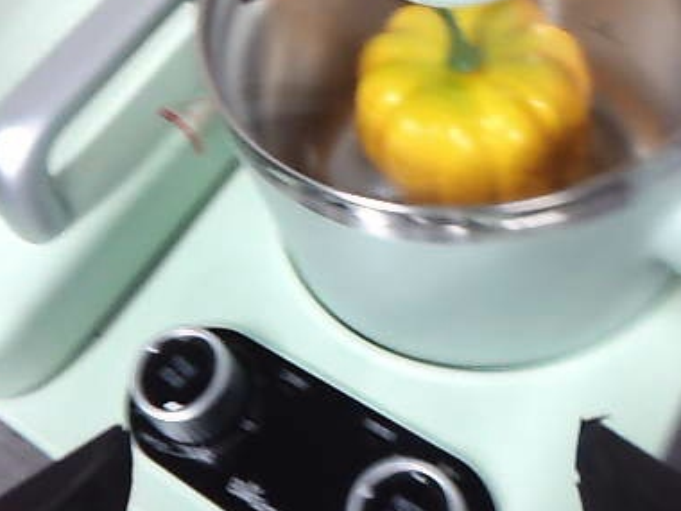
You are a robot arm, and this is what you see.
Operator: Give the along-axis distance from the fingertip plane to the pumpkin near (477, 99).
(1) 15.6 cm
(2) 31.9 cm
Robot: 1
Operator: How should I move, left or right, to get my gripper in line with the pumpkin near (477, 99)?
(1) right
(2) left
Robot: 1
